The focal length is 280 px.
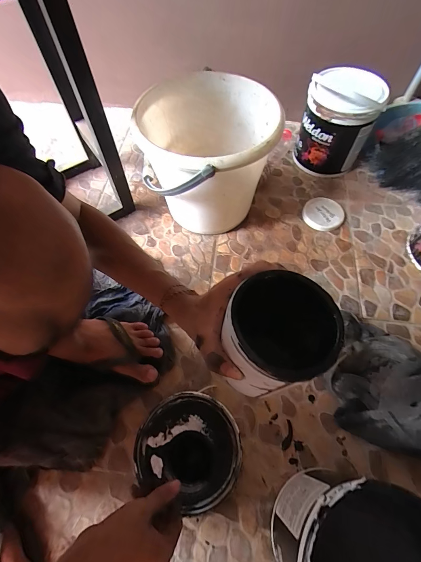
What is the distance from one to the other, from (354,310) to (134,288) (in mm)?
465

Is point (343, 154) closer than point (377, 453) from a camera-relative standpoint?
No

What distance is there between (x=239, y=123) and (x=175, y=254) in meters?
0.33

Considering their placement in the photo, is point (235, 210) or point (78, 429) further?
point (235, 210)

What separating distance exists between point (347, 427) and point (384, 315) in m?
0.25

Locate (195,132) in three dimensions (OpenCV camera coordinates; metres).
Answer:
(-0.036, -0.348, 0.654)

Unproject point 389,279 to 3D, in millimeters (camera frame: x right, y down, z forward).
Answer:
(404, -3, 630)

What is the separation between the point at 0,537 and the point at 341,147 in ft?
3.21

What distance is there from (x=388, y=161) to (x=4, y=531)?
108.3 cm

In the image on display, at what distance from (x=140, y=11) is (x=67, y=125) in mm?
372

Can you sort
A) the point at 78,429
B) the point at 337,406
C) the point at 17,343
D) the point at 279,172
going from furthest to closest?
the point at 279,172 → the point at 337,406 → the point at 78,429 → the point at 17,343

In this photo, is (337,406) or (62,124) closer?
(337,406)

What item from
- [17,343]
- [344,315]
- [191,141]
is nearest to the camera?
[17,343]

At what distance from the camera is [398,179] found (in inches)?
29.23

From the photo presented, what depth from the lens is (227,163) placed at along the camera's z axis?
461 millimetres

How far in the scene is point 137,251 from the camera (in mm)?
377

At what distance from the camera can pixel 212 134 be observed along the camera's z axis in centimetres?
66.5

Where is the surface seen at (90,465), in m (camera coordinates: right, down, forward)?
(-0.198, 0.304, 0.460)

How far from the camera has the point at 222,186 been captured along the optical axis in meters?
0.52

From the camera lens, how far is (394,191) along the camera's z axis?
746 mm

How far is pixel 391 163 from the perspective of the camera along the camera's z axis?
2.432 feet

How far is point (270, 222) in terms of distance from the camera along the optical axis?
28.06 inches

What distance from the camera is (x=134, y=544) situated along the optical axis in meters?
0.30
